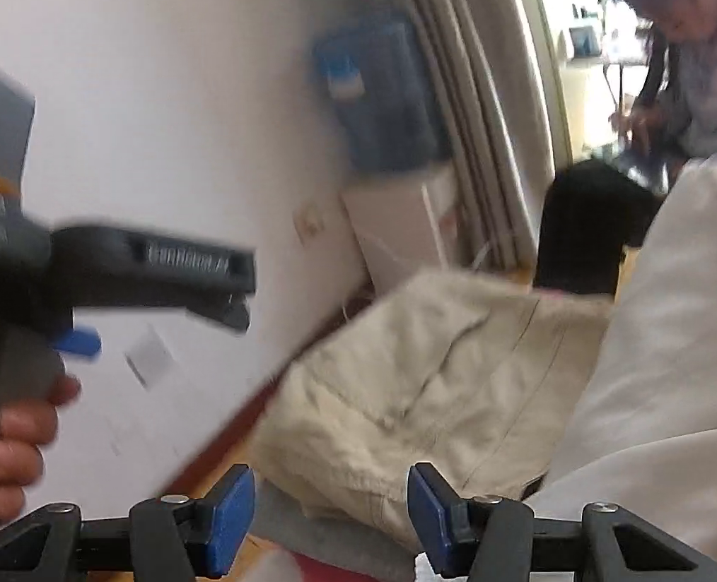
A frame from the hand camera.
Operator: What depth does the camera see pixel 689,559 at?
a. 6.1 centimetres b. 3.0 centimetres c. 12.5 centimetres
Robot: a
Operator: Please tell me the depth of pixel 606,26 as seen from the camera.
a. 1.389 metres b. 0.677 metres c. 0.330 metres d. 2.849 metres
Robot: a
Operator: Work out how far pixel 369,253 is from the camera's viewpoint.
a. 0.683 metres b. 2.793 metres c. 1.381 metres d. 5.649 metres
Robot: c
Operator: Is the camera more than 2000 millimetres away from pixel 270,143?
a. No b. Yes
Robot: a
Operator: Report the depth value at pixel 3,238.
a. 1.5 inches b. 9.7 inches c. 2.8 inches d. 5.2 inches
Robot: d
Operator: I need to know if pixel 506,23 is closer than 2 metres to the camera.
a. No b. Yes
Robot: b
